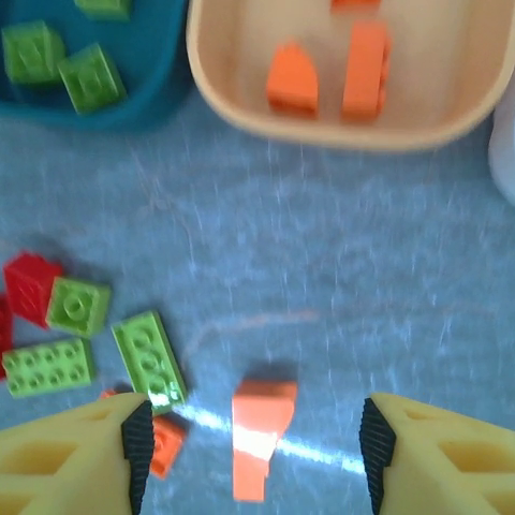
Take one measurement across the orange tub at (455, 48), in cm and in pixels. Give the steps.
Physical span ≈ 15.4 cm
Edge pixels: (194, 75), (510, 75)
Apparent span = 510 − 194 = 316 px
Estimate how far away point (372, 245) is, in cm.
27.1
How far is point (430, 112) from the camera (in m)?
0.260
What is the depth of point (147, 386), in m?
0.282
